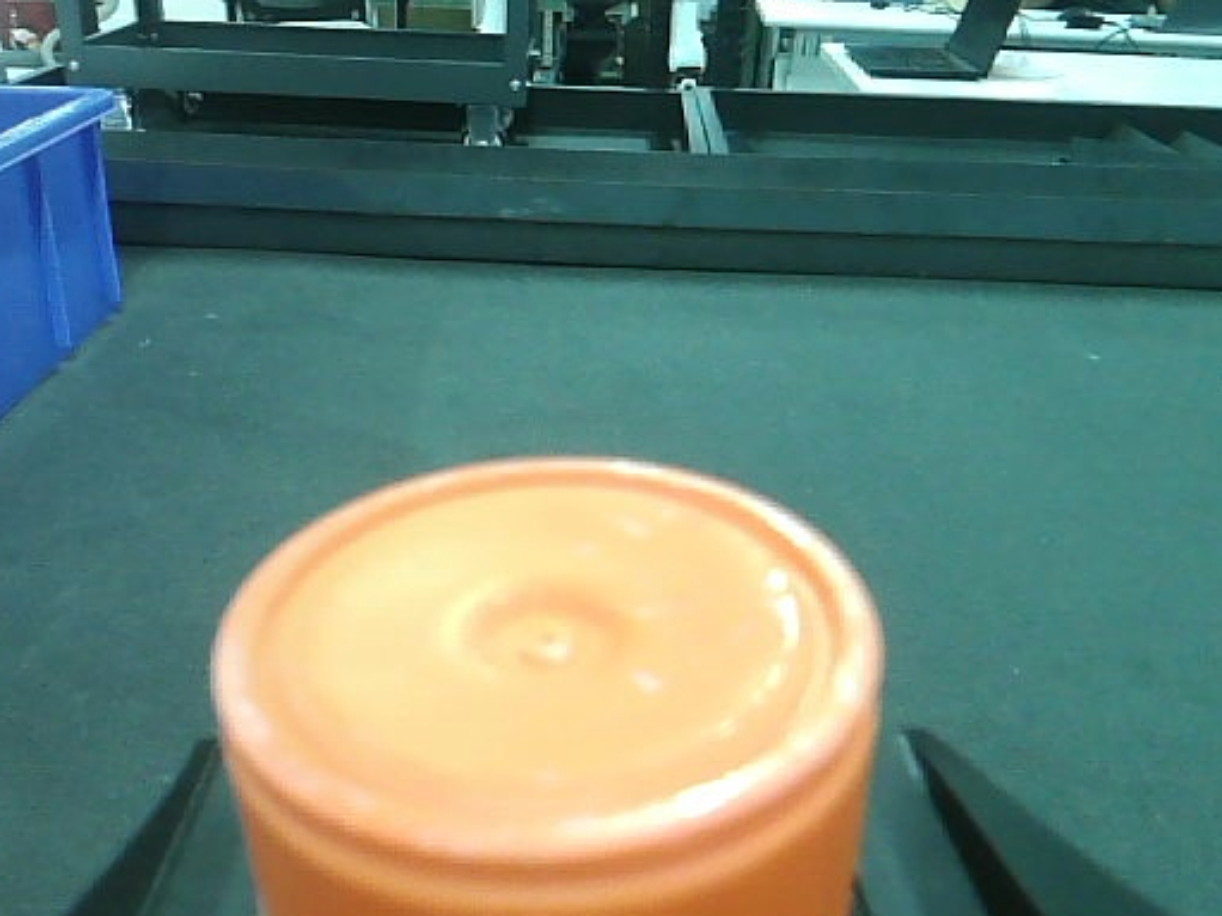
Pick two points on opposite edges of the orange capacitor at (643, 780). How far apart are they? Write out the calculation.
True size ≈ 4.1 cm
Opposite edges: (233, 780), (869, 780)
Apparent size = 869 - 233 = 636 px
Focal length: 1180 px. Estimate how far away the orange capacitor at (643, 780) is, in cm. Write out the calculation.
Depth = focal length · true size / apparent size = 1180 · 4.1 / 636 = 7.6 cm
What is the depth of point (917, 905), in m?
0.107
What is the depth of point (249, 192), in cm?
109.1
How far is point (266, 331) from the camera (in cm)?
94.1
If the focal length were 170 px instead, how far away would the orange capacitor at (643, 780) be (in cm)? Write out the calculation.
Depth = focal length · true size / apparent size = 170 · 4.1 / 636 = 1.1 cm
